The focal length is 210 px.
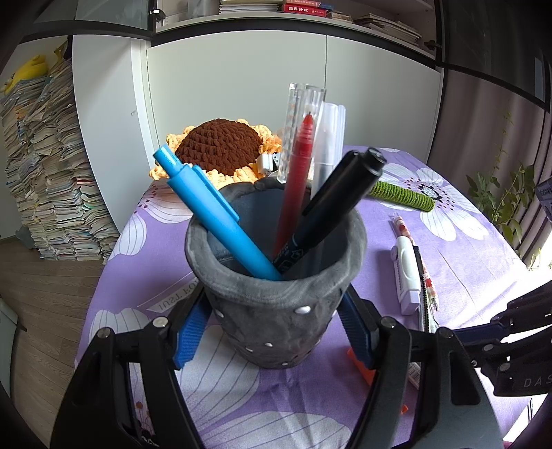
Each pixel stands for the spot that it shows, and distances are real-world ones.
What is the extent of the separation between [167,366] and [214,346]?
8.5cm

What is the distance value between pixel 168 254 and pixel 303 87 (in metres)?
0.194

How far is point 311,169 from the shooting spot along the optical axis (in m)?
0.094

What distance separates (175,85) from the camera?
0.452 meters

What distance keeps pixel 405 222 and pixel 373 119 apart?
55.1 cm

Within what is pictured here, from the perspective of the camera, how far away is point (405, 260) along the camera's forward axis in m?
0.162

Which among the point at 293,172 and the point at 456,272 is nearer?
the point at 293,172

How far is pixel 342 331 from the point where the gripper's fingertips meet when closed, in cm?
6.6

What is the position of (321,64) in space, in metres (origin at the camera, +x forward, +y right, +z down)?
(0.481, 0.130, -0.473)

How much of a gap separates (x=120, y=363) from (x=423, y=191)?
1.389ft

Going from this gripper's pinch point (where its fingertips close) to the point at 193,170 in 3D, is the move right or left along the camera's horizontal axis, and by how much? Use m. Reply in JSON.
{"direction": "left", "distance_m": 0.029}

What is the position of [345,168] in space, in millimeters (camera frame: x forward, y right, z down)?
(61, 21, -18)

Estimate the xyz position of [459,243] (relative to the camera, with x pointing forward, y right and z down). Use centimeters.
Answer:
(20.5, 24.4, 2.4)

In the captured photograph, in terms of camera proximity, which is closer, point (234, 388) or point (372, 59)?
point (234, 388)

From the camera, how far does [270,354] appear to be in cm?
9.1

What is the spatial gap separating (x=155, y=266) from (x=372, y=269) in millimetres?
211

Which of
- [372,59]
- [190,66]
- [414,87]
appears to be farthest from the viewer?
[414,87]

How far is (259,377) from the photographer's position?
0.367 feet

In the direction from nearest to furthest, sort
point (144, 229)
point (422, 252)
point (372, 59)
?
point (422, 252), point (144, 229), point (372, 59)

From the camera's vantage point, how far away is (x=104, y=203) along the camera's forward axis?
25.53 inches

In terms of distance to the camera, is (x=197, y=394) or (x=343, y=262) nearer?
(x=343, y=262)

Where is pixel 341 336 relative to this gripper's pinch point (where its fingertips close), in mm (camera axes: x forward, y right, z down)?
(4, 47, 46)

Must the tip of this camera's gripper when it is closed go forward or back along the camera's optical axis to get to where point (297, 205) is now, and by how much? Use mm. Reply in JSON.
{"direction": "back", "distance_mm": 36}

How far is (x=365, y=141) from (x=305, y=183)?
2.329 ft

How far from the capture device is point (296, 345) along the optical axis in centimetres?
8.5

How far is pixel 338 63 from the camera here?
481 millimetres

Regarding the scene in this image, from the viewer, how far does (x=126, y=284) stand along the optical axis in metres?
0.161
